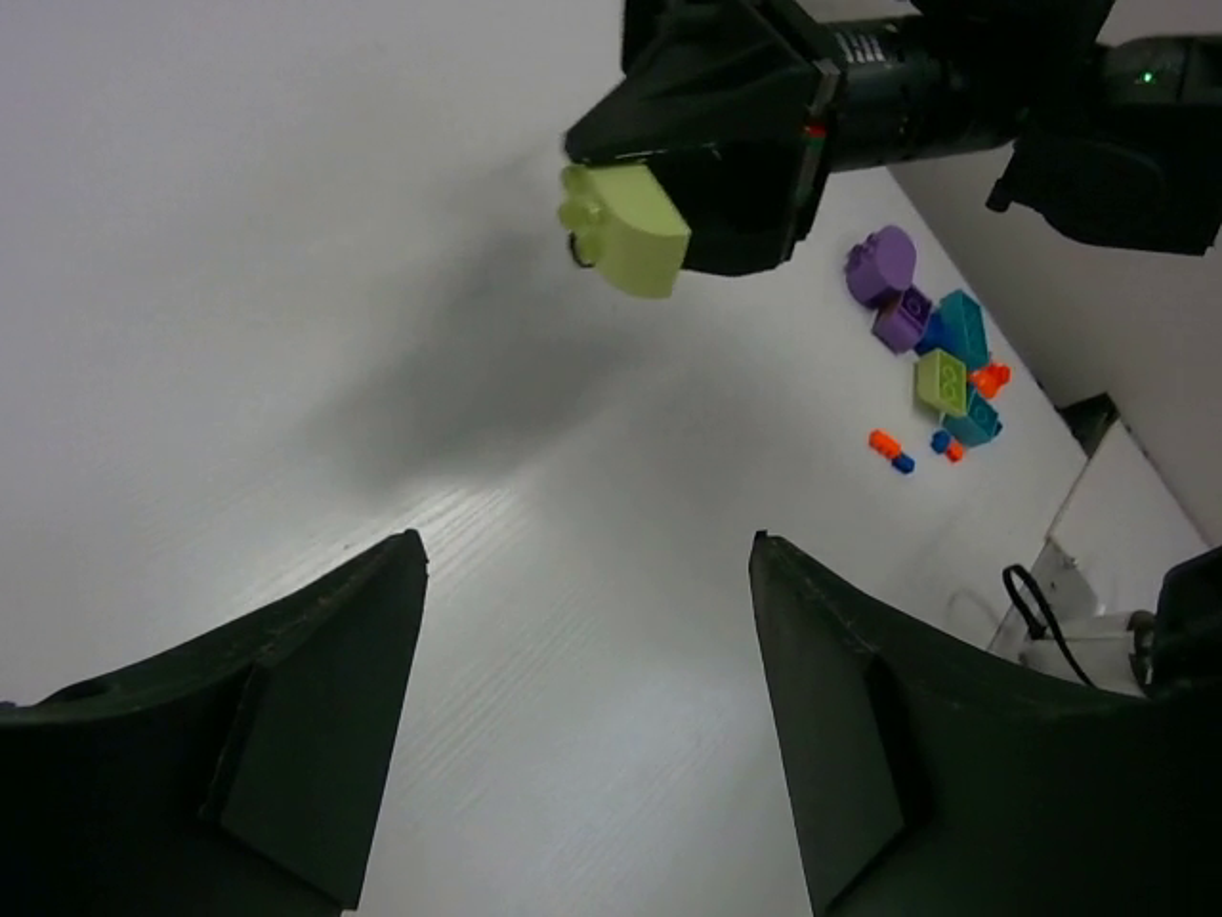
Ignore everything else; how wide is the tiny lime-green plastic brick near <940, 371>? 4.1 cm.
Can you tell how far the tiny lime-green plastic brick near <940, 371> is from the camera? 57.5 cm.
